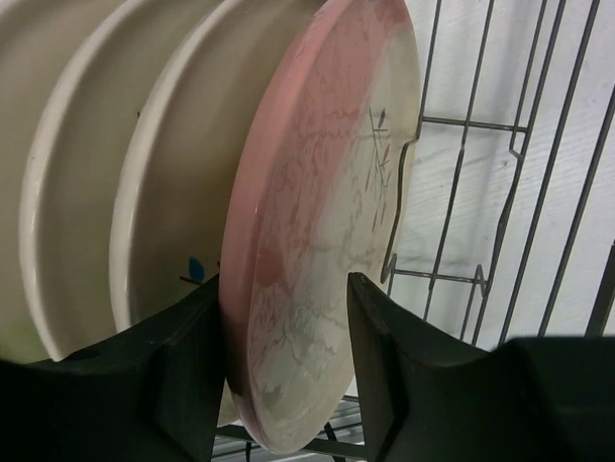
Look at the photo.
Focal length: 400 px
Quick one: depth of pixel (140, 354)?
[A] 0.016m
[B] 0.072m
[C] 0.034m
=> [B]
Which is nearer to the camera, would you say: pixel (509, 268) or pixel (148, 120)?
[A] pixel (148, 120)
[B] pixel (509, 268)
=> [A]
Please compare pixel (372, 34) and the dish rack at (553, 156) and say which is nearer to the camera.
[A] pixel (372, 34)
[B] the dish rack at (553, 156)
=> [A]
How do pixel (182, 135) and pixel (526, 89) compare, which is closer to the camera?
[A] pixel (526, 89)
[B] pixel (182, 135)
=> [B]
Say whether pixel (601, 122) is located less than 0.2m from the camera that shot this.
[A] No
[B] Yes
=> [A]
